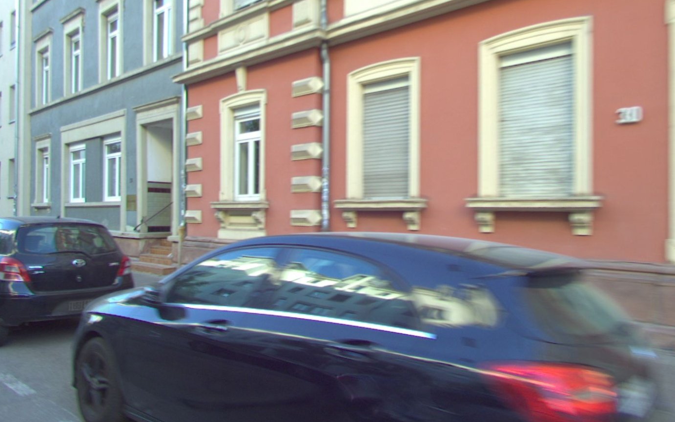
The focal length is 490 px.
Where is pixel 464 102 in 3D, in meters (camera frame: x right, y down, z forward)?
(1.69, -1.40, 6.43)

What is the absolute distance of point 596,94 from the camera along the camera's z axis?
5.39 metres

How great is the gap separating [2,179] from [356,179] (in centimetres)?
1734

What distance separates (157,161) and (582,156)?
10167 millimetres

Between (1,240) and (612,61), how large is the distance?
731 cm

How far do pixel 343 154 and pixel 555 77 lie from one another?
3.28 metres

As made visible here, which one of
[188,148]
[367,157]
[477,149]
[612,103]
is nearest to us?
[612,103]

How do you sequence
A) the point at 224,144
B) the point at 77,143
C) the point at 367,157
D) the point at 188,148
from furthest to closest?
the point at 77,143
the point at 188,148
the point at 224,144
the point at 367,157

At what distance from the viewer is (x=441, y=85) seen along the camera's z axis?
6.67m

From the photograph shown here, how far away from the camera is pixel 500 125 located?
20.6 feet

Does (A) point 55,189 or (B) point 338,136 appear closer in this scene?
(B) point 338,136

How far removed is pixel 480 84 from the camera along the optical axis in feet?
20.7

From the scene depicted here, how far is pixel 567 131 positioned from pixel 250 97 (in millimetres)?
5561

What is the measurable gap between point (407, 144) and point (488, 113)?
4.49ft

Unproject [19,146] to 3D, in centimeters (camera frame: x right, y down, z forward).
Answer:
(-1152, -227, 1760)

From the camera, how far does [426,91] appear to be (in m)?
6.84

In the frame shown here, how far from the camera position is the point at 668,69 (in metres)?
4.97

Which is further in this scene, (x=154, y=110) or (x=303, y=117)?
(x=154, y=110)

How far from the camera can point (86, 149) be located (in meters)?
16.0

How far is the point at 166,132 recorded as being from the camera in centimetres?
1262

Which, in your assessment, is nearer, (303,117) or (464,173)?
(464,173)

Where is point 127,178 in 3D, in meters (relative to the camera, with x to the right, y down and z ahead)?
(-5.42, -0.83, 12.53)

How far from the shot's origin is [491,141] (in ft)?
20.5
